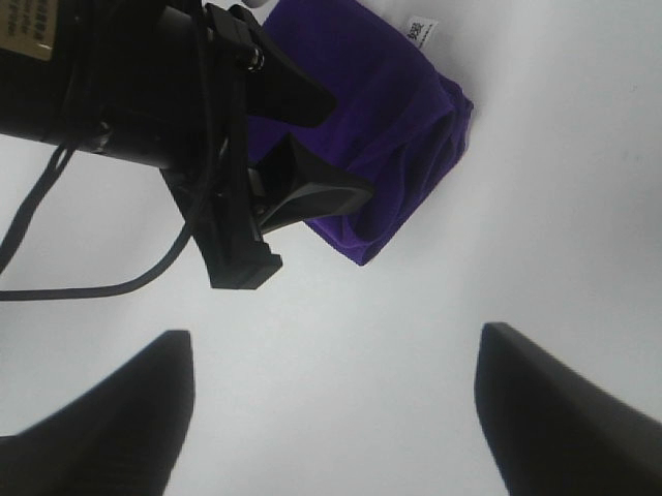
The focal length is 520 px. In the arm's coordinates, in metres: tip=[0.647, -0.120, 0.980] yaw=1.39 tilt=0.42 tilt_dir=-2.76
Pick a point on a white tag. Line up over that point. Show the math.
White tag: at (419, 31)
Going straight down, the gripper lands at: (403, 272)
Gap right in the picture ≈ 0.009 m
Gap up in the picture ≈ 0.159 m
Picture right, in the arm's axes = (cos(yaw), sin(yaw)) = (cos(1.39), sin(1.39)) = (0.180, 0.984)
Picture up, in the arm's axes = (-sin(yaw), cos(yaw)) = (-0.984, 0.180)
Move = gap right · picture right + gap up · picture up = 0.009 · (0.180, 0.984) + 0.159 · (-0.984, 0.180) = (-0.155, 0.037) m
Target = tip + move = (0.647, -0.120) + (-0.155, 0.037) = (0.492, -0.083) m
Length of the move = √((-0.155)² + 0.037²) = 0.159 m
Lined up to begin with (within 0.02 m)? 0.159 ≥ 0.02, so no
